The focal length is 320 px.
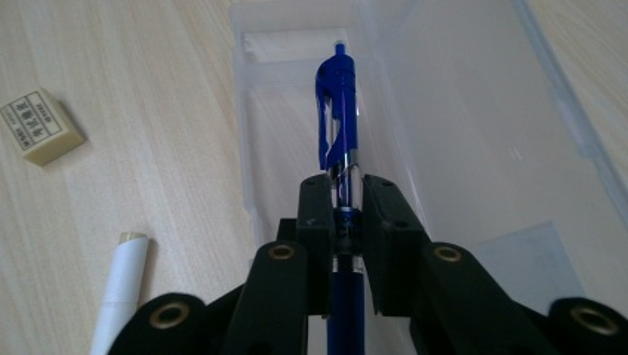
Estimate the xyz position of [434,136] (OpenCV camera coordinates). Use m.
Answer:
(0.066, -0.022, 0.175)

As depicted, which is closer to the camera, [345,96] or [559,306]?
[559,306]

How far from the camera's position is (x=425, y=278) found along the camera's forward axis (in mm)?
64

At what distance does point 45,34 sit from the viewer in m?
0.182

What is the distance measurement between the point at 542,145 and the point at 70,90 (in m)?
0.216

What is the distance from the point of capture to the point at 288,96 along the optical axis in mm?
179

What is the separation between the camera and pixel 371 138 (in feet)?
0.566

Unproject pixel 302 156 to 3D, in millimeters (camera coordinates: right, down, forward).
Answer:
(-5, -11, 166)

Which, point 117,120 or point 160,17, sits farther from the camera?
point 160,17

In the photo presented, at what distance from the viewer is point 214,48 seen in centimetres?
18.7

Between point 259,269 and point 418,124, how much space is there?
0.144 m

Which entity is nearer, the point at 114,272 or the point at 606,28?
the point at 114,272

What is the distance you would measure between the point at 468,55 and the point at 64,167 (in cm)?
23.3

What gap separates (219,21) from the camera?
0.195 meters

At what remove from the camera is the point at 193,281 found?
0.461 ft

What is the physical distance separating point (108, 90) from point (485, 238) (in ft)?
0.686

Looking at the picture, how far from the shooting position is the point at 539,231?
0.099 meters

